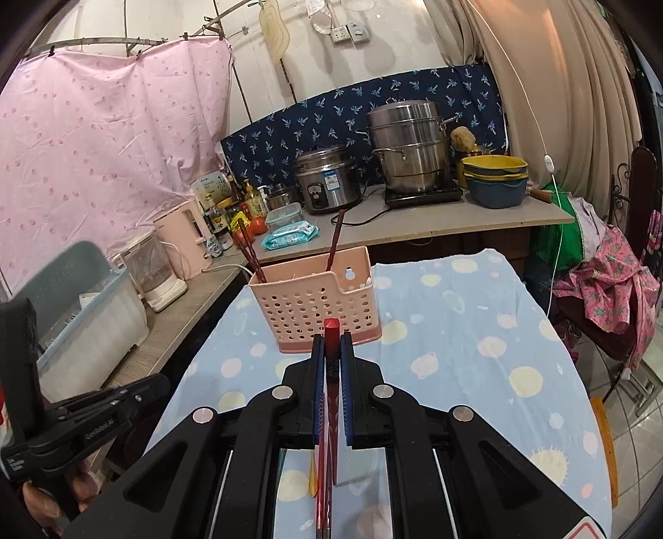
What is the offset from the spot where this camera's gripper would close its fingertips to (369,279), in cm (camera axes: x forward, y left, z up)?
(25.5, -5.3, 3.5)

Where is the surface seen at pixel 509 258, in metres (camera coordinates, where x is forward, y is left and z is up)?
(0.754, -0.622, 0.072)

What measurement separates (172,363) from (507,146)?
4.621ft

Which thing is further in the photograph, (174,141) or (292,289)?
(174,141)

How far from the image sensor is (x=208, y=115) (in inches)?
40.47

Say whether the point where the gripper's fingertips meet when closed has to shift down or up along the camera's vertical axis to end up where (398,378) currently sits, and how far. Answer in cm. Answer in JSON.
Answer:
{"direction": "down", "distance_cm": 10.6}

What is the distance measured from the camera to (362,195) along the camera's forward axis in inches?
42.11

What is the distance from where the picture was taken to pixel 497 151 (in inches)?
33.10

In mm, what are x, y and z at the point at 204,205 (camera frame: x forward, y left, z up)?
(1153, 652, 374)

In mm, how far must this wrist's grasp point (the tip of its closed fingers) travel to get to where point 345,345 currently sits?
20

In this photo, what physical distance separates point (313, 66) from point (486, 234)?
1.154 metres

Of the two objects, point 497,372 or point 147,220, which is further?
point 147,220

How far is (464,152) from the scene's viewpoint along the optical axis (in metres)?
0.818

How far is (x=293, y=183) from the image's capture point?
132.5 cm

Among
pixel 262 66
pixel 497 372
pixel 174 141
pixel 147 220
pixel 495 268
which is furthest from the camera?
pixel 262 66

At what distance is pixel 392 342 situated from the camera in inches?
15.96

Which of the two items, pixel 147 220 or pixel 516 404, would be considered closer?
pixel 516 404

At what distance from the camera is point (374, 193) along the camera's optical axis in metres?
1.144

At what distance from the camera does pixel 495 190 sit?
2.094 ft

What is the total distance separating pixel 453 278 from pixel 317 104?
1.027 metres

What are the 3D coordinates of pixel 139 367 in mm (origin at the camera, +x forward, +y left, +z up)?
(430, 437, -201)

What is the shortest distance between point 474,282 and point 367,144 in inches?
35.89

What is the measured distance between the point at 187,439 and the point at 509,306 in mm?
489

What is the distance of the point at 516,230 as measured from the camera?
68.5 cm

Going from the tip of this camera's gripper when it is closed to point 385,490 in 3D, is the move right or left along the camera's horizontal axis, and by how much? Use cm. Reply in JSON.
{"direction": "right", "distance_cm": 5.7}

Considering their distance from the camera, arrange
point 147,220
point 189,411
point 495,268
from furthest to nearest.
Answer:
point 147,220
point 495,268
point 189,411

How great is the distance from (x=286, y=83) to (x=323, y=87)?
0.676ft
